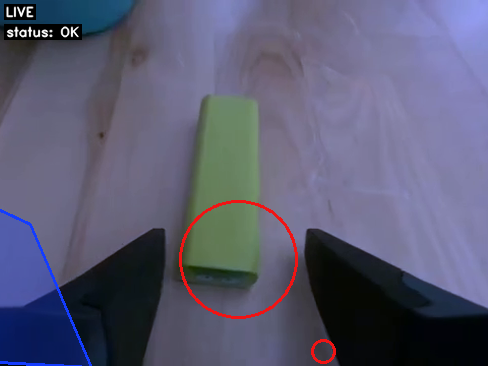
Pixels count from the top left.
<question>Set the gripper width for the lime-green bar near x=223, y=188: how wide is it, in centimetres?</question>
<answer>Roughly 2.3cm.</answer>
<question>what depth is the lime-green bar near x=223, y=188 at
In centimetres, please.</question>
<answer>Roughly 11.2cm.</answer>
